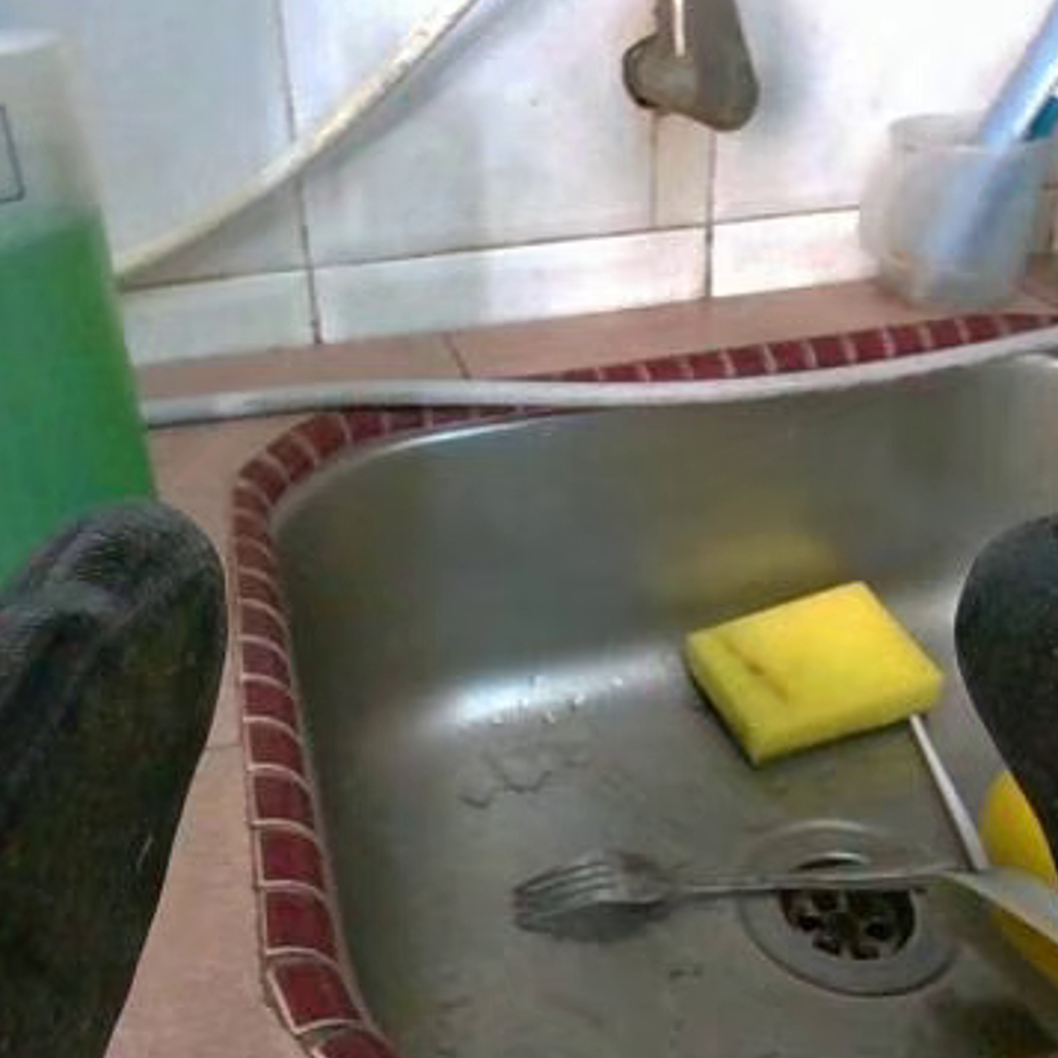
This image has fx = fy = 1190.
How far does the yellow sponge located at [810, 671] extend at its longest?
0.096m
